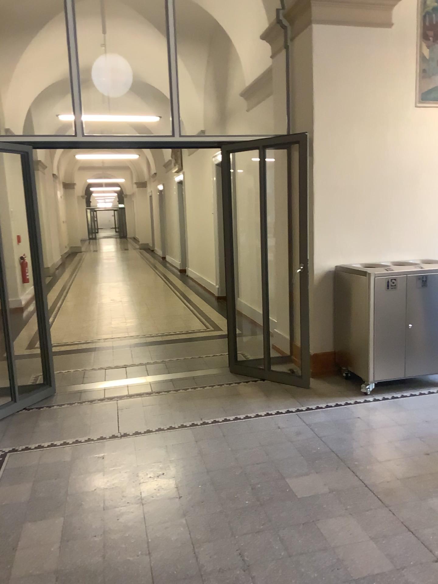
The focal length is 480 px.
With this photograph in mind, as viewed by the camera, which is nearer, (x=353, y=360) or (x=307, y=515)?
(x=307, y=515)

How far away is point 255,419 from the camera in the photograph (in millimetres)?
3521

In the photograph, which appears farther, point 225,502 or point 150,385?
point 150,385

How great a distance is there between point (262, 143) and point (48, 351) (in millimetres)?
2539

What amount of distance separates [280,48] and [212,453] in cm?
375

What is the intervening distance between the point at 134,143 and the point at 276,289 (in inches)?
79.1

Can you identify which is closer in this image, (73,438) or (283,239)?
(73,438)

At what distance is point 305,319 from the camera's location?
173 inches

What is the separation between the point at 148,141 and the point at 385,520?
3.32 meters

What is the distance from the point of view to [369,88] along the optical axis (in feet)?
13.7

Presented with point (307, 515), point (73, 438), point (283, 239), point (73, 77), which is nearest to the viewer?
point (307, 515)

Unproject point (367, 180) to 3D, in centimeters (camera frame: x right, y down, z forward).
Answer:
(132, -93, 429)

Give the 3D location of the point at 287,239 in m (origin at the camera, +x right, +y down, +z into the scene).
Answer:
(0.68, -0.45, 4.71)

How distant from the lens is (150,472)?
2863mm

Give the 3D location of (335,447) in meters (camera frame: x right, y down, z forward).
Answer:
(0.74, 1.03, 3.07)

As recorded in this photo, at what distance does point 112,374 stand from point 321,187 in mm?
2604

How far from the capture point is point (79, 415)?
372 centimetres

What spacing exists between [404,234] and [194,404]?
2436 millimetres

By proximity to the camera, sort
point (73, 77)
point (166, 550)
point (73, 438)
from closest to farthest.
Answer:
point (166, 550)
point (73, 438)
point (73, 77)

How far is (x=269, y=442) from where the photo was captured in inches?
125

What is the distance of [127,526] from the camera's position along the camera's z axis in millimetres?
2373

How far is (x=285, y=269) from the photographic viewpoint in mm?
4836

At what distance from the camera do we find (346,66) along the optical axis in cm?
410
